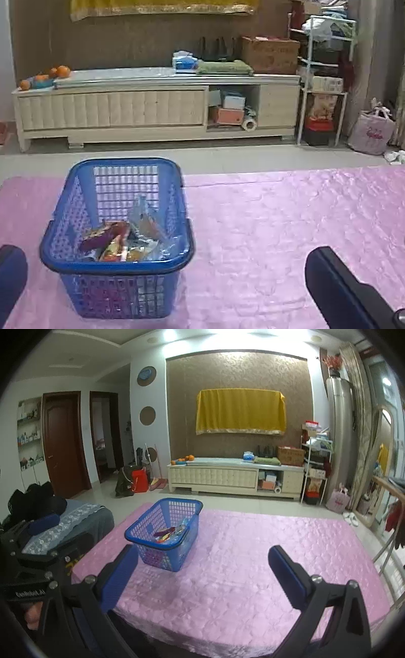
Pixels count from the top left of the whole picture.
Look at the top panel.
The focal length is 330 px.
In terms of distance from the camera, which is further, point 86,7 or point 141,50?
point 141,50

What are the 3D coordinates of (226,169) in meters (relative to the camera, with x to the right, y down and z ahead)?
(0.124, 0.028, 1.686)

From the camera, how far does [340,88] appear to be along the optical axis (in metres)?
1.852

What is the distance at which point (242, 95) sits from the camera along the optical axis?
1.897 meters

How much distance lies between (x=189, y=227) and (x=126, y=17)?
182.0cm

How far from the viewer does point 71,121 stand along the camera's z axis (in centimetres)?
173.4

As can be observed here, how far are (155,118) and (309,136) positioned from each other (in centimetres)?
95.0

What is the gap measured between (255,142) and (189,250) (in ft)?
5.605

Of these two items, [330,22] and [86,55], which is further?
[86,55]

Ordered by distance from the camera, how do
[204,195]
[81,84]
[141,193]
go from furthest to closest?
[81,84], [204,195], [141,193]

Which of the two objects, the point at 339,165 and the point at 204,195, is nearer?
the point at 204,195

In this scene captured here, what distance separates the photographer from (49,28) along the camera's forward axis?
1786mm

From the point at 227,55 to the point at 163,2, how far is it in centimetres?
52.3

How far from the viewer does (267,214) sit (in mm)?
629

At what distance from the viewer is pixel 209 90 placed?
1.850 m

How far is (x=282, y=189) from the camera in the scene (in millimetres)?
712

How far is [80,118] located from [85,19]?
65.7cm

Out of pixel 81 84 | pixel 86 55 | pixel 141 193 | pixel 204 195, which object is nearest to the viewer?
pixel 141 193

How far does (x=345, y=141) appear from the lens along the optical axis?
2.047 meters

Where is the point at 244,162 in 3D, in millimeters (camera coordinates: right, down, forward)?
(226, -11, 1764)

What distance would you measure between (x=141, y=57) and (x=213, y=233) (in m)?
1.674

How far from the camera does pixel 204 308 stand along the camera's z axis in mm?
418

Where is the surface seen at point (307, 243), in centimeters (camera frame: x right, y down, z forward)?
(18.9, 14.0, 55.1)
